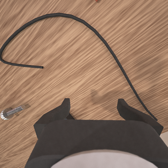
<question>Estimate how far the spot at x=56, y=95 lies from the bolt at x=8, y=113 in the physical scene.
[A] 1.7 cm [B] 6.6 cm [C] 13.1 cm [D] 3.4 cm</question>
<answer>[C] 13.1 cm</answer>
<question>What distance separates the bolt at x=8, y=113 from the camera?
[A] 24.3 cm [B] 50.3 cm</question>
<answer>[A] 24.3 cm</answer>
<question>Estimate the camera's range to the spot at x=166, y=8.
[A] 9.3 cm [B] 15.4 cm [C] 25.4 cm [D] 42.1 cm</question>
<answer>[B] 15.4 cm</answer>
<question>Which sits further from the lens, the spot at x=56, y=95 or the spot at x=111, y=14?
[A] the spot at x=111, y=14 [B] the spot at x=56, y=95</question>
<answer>[B] the spot at x=56, y=95</answer>
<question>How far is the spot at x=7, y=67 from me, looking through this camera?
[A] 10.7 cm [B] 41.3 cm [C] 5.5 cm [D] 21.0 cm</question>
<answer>[D] 21.0 cm</answer>
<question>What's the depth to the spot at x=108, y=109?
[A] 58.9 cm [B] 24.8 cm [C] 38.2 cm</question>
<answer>[B] 24.8 cm</answer>
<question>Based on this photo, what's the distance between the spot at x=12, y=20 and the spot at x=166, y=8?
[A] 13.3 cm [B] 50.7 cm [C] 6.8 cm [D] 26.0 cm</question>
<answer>[D] 26.0 cm</answer>
